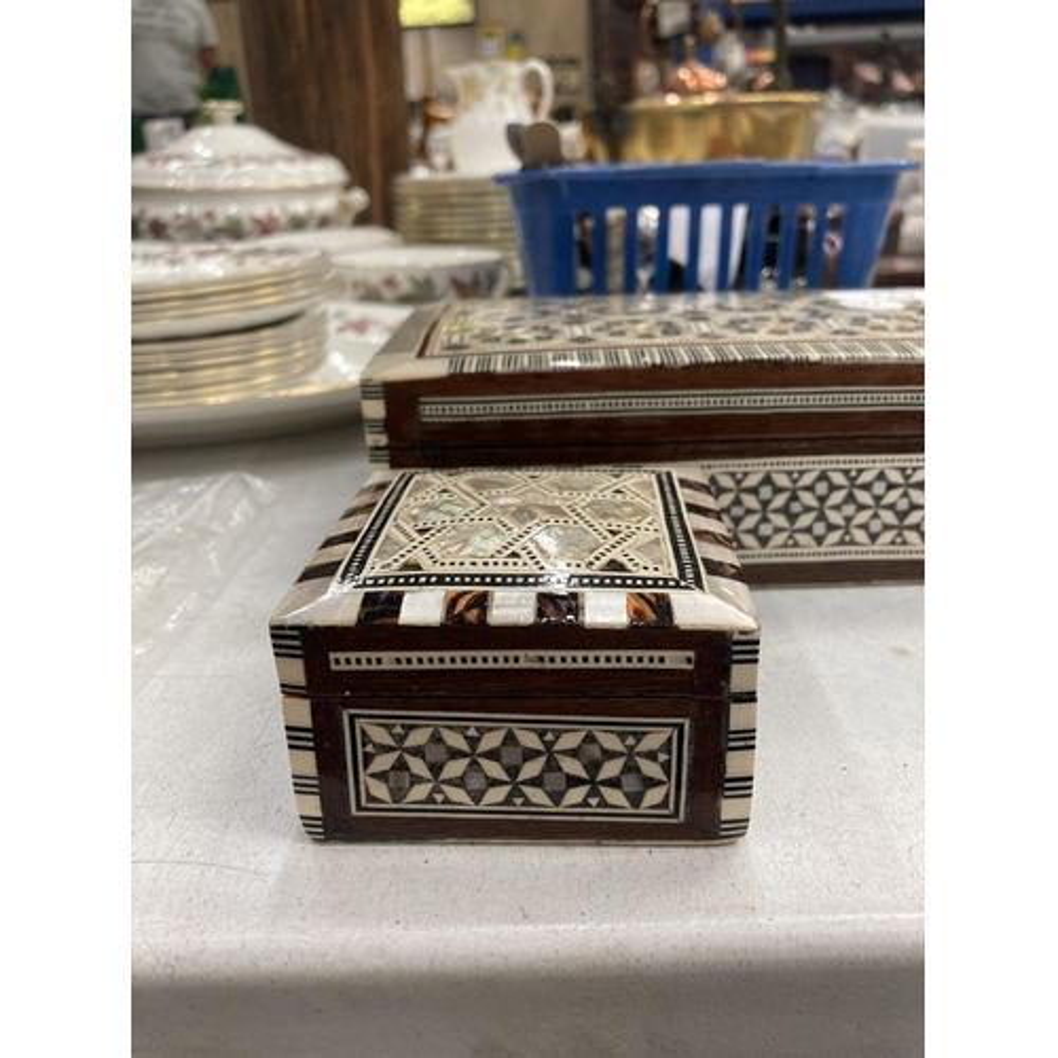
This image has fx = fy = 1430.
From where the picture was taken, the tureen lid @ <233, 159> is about 116.5cm away.
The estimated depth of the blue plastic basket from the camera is 95.3cm.
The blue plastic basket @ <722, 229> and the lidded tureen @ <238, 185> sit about 41.9cm from each other.
